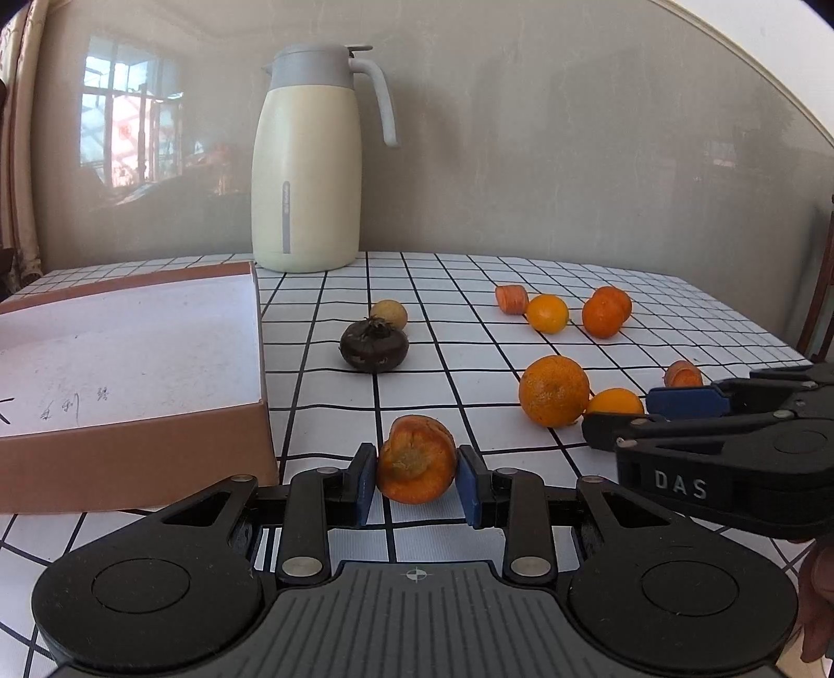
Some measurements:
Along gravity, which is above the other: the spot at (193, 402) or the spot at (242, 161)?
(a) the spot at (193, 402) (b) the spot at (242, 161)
(b)
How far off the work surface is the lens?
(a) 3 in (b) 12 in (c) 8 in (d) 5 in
(d)
